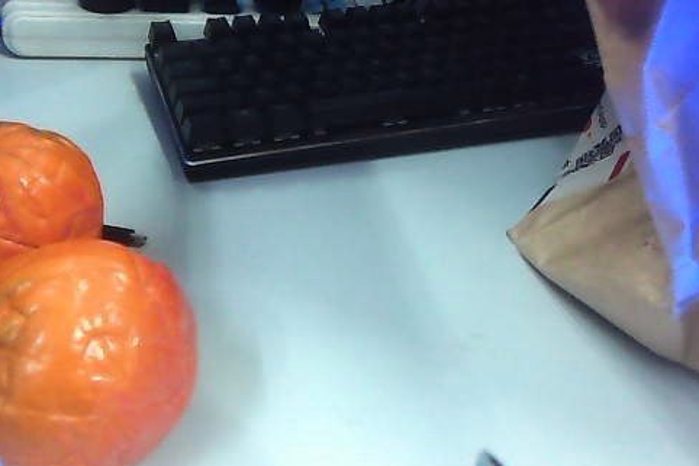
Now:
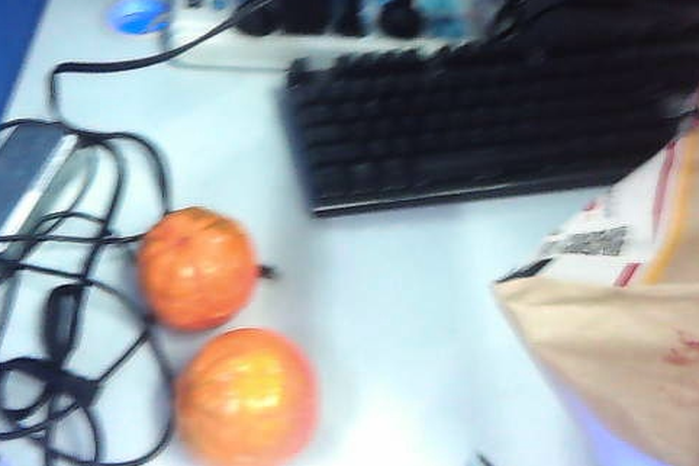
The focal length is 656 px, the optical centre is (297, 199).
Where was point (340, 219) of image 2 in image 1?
[221, 183]
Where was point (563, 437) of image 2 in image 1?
[552, 385]
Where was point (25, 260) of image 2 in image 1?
out of view
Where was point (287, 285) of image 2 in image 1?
[157, 252]
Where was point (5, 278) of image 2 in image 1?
out of view
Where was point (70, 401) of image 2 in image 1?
out of view
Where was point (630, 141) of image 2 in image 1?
[544, 80]
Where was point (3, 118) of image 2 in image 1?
out of view
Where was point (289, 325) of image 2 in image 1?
hidden
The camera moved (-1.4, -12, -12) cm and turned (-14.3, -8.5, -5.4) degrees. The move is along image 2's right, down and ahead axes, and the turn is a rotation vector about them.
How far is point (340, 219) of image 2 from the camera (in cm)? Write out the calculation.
Match in image 1: (221, 183)
Lens distortion: small
Corrected for the turn = (221, 183) rotated by (14.3, 8.5, 5.4) degrees = (328, 12)
Shift in y = 12 − 219 = -207 px
Pixels from centre = 12 − 199 = -187 px
Depth = (focal length × move down − pixels from centre × move ahead) / shift = (656 × (-12) − (-187) × (-12)) / (-207) = (-7872 − 2244) / (-207) = -10116 / (-207) = 48.9 cm
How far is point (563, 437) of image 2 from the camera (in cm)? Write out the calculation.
Match in image 1: (552, 385)
Lens distortion: small
Corrected for the turn = (552, 385) rotated by (14.3, 8.5, 5.4) degrees = (646, 251)
Shift in y = 251 − 437 = -186 px
Pixels from centre = 251 − 199 = 52 px
Depth = (focal length × move down − pixels from centre × move ahead) / shift = (656 × (-12) − 52 × (-12)) / (-186) = (-7872 − (-624)) / (-186) = -7248 / (-186) = 39.0 cm
